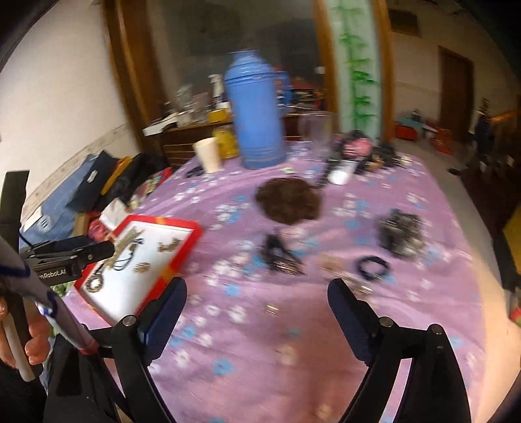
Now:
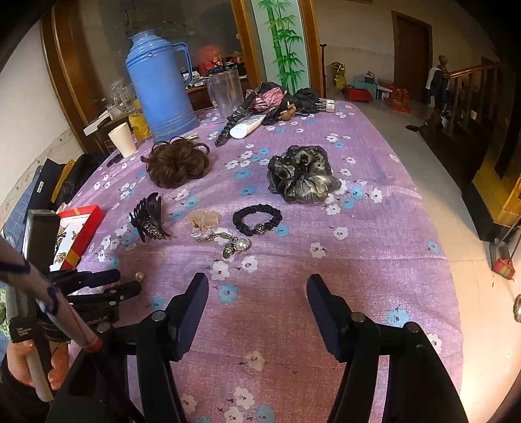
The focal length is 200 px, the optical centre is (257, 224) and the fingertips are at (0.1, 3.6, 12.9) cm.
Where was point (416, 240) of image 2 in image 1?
[468, 292]
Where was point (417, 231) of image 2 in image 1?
[468, 285]
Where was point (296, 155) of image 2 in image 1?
[401, 219]
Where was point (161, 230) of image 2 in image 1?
[296, 267]
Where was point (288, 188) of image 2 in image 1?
[394, 246]
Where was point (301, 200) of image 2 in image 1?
[401, 256]
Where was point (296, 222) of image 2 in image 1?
[399, 273]
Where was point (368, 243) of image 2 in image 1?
[442, 293]
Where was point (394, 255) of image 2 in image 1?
[456, 301]
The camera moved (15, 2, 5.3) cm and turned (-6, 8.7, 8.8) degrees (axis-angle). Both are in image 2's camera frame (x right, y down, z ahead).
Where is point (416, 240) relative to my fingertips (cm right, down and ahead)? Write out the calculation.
Same point in image 1: (468, 292)
Lens distortion: too large to triangulate
Depth by eye ≈ 18.5 cm
Right of the camera ≈ 19.4 cm
Down from the camera ≈ 2.0 cm
Offset = (right, down, depth) - fingertips = (19.4, 2.0, 18.5) - (0.1, 3.6, 12.9) = (19.3, -1.6, 5.6) cm
If I closed now, would that point be between the fingertips? no
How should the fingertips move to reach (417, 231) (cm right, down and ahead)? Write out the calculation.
Same point in image 1: (468, 285)
Lens distortion: too large to triangulate
Depth by eye ≈ 19.3 cm
Right of the camera ≈ 20.3 cm
Down from the camera ≈ 0.9 cm
Offset = (right, down, depth) - fingertips = (20.3, 0.9, 19.3) - (0.1, 3.6, 12.9) = (20.2, -2.7, 6.4) cm
If I closed now, would that point be between the fingertips? no
